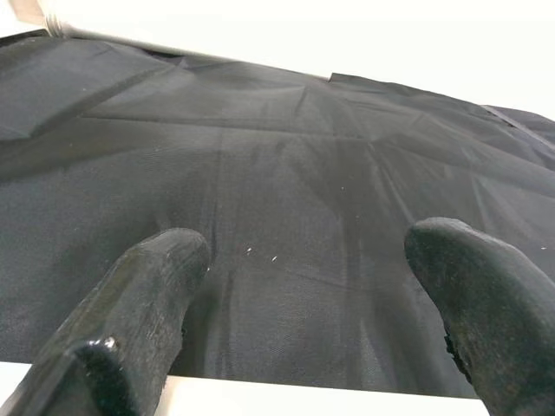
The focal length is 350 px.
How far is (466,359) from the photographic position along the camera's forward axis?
7.8cm

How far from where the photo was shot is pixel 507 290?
6.5cm

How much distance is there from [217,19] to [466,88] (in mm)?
380

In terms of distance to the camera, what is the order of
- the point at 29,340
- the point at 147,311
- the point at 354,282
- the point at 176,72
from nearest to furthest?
the point at 147,311, the point at 29,340, the point at 354,282, the point at 176,72

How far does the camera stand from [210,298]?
163 mm

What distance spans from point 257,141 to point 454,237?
21.6 cm

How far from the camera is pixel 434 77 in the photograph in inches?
20.58

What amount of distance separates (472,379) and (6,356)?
0.146 metres

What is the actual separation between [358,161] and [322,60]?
284 millimetres

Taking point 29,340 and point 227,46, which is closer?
point 29,340

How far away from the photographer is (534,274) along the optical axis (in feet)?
0.216

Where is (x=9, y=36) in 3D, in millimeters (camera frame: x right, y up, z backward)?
(-324, 201, -423)

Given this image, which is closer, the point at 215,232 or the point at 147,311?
the point at 147,311

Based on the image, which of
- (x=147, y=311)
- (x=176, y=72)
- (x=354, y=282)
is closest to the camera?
(x=147, y=311)

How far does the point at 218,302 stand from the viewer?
0.532 feet

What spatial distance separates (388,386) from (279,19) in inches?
18.64

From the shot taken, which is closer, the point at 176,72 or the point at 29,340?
the point at 29,340

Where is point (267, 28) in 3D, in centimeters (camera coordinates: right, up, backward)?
(-1.5, 24.4, -48.6)

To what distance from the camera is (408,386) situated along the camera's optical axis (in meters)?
0.144

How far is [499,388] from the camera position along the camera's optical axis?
2.68 inches

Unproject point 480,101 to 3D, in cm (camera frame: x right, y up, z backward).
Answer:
(31.0, 15.6, -53.5)

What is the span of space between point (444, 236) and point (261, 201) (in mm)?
152

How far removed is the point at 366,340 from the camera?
0.161m
